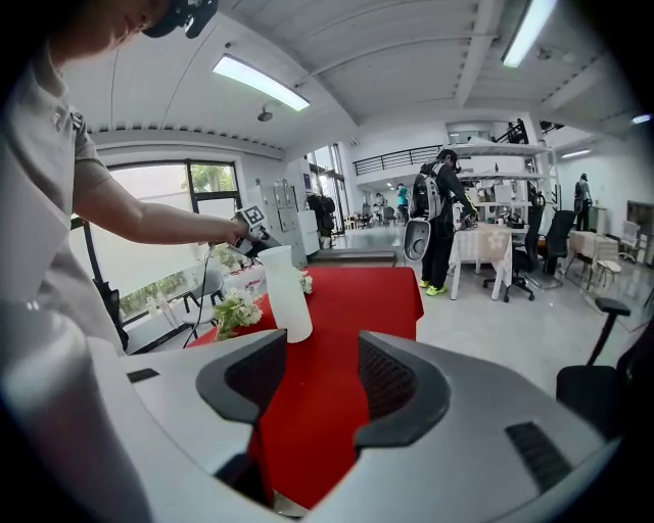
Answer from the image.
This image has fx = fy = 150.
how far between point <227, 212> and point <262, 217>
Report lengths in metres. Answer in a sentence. The distance is about 2.94 metres.
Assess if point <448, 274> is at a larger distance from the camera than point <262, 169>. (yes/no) No.
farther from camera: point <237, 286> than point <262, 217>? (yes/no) Yes.
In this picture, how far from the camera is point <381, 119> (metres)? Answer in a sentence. The depth is 2.21 metres.
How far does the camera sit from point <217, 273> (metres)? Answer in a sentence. It's roughly 1.50 metres from the lens.
